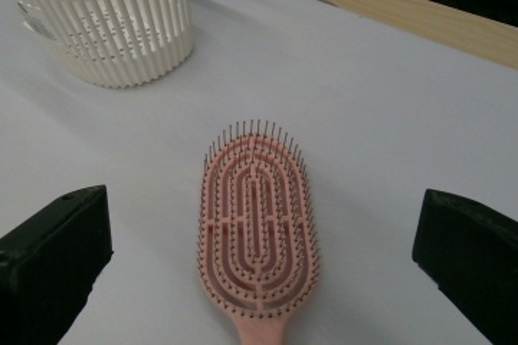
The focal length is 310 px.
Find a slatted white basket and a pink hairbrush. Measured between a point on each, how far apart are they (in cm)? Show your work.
Slatted white basket: pixel (118, 40), depth ~ 22.8 cm
Pink hairbrush: pixel (258, 262), depth ~ 18.1 cm
Difference in the image plane ~ 17.8 cm
Depth difference = 22.8 - 18.1 = 4.7 cm
Straight-line distance = sqrt(difference in the image plane**2 + depth difference**2) = sqrt(17.8**2 + 4.7**2) = 18.4 cm
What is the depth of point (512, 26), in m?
0.28
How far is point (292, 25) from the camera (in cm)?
30.3
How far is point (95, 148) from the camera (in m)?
0.24
